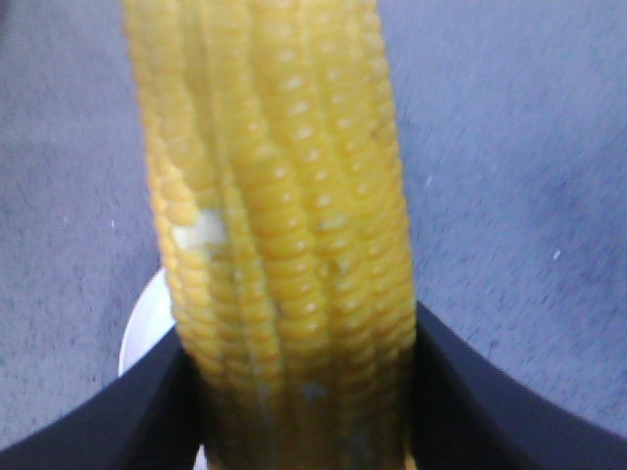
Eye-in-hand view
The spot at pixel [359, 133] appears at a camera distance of 84 millimeters.
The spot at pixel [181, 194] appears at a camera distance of 83 millimeters.
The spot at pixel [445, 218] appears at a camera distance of 372 millimeters.
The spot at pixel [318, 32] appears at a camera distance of 78 millimeters.
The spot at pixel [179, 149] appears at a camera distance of 81 millimeters.
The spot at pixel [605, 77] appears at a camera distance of 408 millimeters.
